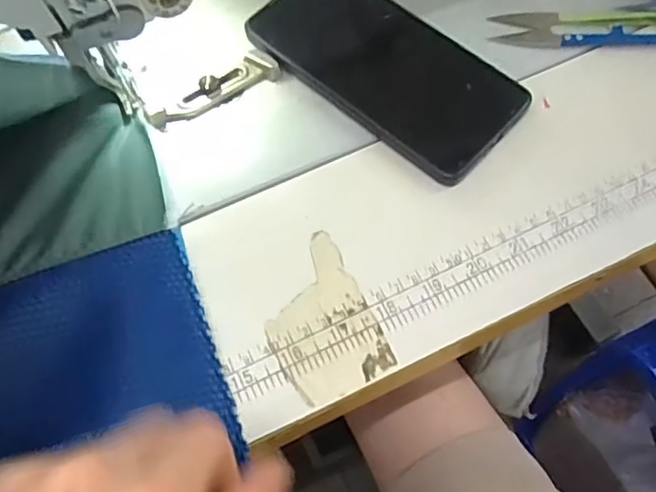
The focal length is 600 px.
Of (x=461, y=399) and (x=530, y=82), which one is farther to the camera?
(x=461, y=399)

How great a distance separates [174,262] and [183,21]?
0.554 feet

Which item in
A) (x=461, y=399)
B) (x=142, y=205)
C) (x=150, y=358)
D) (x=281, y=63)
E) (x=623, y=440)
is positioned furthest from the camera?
(x=623, y=440)

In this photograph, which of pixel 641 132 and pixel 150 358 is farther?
pixel 641 132

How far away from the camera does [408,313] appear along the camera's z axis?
297mm

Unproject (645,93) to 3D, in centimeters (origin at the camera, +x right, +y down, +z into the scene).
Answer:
(18.4, -8.8, 34.2)

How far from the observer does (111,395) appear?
0.905 ft

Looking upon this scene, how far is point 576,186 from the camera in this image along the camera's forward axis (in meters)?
0.321

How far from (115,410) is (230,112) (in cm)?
17.6

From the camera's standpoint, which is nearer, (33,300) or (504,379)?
(33,300)

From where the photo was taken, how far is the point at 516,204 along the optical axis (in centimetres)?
32.0

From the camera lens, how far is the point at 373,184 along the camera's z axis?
326mm

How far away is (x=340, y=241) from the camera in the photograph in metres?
0.315

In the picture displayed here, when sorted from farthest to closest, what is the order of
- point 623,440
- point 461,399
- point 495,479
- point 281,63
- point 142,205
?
point 623,440, point 461,399, point 495,479, point 281,63, point 142,205

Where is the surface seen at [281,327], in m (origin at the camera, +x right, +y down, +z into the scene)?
(-0.023, 0.040, 0.298)

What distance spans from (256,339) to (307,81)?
154mm

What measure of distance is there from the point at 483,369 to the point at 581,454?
34.3cm

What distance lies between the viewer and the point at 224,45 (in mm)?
381

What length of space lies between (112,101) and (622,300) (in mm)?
884

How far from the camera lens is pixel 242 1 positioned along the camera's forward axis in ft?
1.290

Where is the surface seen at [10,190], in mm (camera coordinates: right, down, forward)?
(-171, -30, 331)

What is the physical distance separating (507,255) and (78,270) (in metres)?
0.218

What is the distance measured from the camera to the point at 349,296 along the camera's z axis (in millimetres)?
302
